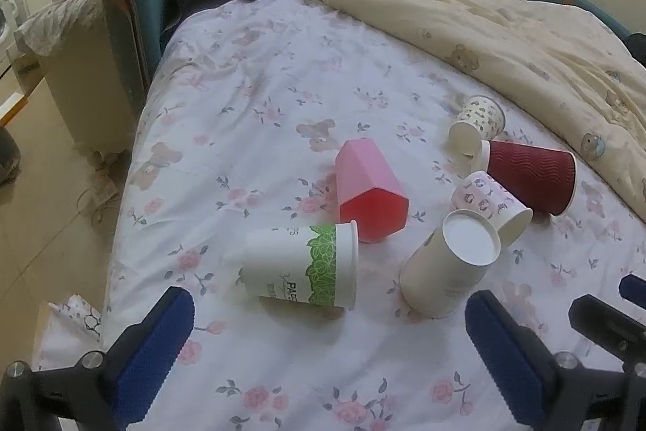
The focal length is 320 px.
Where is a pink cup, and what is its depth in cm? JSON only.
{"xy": [368, 191], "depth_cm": 26.3}
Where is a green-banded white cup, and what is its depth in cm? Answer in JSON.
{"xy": [303, 267], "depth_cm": 22.0}
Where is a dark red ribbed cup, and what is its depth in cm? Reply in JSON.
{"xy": [530, 174], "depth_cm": 32.3}
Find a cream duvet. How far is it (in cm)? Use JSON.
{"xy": [509, 36], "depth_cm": 56.7}
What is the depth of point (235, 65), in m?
0.460
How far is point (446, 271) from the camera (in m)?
0.225
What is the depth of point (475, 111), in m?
0.390
